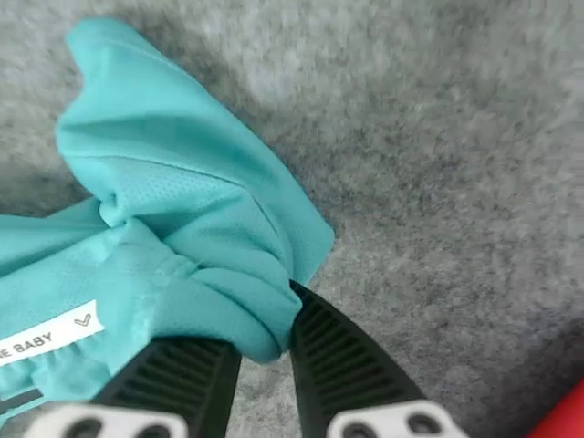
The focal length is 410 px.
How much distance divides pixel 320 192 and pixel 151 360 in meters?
0.08

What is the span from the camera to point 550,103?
0.14 m

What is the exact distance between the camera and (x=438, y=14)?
0.14 metres

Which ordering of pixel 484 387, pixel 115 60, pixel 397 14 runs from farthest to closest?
pixel 484 387 > pixel 397 14 > pixel 115 60

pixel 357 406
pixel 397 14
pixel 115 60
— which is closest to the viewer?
pixel 357 406

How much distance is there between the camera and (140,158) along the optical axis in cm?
11.7

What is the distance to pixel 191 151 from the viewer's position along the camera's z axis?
120 millimetres

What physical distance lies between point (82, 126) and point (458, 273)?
133mm

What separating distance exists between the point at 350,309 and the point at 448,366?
0.143 ft

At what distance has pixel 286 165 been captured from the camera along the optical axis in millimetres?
146

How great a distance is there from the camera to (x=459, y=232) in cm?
14.8

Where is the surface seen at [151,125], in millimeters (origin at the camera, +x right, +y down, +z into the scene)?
(-43, -27, 120)

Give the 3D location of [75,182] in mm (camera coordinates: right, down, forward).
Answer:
(-81, -13, 148)

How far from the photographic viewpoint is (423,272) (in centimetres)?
15.1

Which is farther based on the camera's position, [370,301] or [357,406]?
[370,301]

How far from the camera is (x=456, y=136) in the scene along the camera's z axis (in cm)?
14.3

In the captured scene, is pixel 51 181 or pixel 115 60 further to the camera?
pixel 51 181

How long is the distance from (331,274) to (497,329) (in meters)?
0.07

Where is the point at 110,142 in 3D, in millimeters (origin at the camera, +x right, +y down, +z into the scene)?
(-54, -22, 118)

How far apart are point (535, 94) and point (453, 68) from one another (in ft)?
0.10

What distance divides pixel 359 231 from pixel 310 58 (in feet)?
0.20

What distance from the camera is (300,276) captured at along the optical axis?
0.455 ft

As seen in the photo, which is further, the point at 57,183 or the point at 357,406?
the point at 57,183
